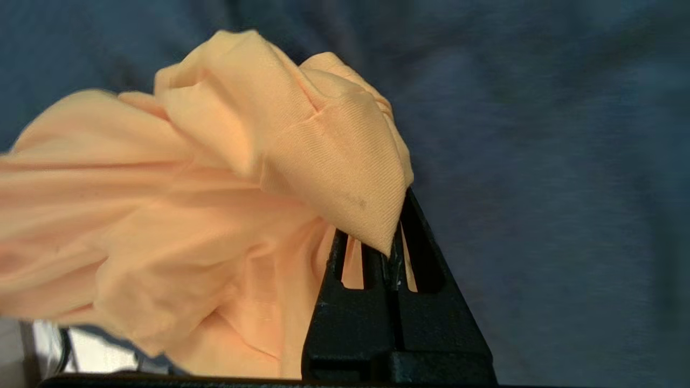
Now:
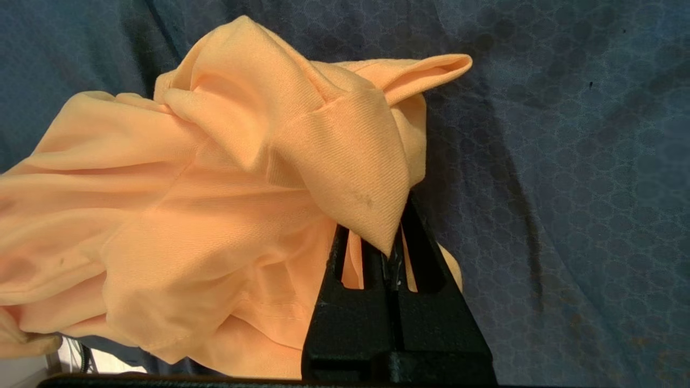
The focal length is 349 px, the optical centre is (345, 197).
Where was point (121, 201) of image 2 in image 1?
[192, 202]
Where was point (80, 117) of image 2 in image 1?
[153, 109]
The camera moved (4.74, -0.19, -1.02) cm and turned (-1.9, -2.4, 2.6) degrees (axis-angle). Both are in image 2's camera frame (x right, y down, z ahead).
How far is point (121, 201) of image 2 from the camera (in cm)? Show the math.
Match in image 1: (192, 202)
Lens distortion: small
With the camera's turn undone = (192, 202) rotated by (1.9, 2.4, -2.6) degrees = (209, 197)
Shift in x = 209 - 121 = 88 px
Pixels from centre = 209 - 345 = -136 px
Depth = (focal length * move right - pixels from centre * move ahead) / shift = (349 * 4.74 - (-136) * (-1.02)) / 88 = (1654.26 - 138.72) / 88 = 1515.54 / 88 = 17.2 cm
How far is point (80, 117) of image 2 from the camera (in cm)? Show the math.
Match in image 1: (153, 109)
Lens distortion: small
With the camera's turn undone = (153, 109) rotated by (1.9, 2.4, -2.6) degrees = (166, 107)
Shift in x = 166 - 80 = 86 px
Pixels from centre = 166 - 345 = -179 px
Depth = (focal length * move right - pixels from centre * move ahead) / shift = (349 * 4.74 - (-179) * (-1.02)) / 86 = (1654.26 - 182.58) / 86 = 1471.68 / 86 = 17.1 cm
